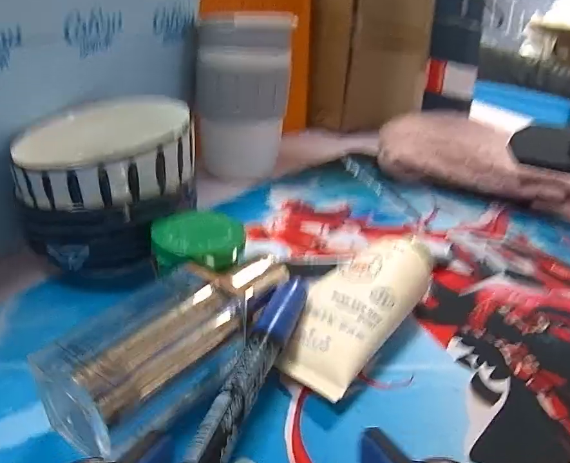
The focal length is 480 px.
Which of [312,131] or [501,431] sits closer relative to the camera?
[501,431]

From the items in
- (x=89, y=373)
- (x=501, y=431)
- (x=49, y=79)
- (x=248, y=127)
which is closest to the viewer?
(x=89, y=373)

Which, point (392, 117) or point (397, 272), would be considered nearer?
point (397, 272)

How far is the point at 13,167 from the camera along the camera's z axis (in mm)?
233

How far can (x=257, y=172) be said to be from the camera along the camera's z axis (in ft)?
1.39

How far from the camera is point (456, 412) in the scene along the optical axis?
19.0 centimetres

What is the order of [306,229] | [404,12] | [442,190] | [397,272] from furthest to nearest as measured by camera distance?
[404,12], [442,190], [306,229], [397,272]

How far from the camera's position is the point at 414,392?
20.0 cm

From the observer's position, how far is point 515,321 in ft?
0.85

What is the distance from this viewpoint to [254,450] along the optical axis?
0.543 ft

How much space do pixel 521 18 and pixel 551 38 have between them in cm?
479.5

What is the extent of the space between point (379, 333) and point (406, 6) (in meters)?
0.55

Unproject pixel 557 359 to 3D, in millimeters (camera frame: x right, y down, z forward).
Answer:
(152, 64, 229)

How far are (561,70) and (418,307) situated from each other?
152.6 cm

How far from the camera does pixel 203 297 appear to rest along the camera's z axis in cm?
19.2

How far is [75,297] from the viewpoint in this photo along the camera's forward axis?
0.810ft

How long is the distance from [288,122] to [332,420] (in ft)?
1.49

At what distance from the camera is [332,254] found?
0.31 meters

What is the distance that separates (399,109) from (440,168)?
0.867 feet

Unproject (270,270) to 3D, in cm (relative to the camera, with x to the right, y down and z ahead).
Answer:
(-0.7, 1.8, 22.2)

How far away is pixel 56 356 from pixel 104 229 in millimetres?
96

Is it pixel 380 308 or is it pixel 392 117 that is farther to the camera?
pixel 392 117

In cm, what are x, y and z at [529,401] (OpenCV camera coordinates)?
(11.9, 7.6, 19.9)
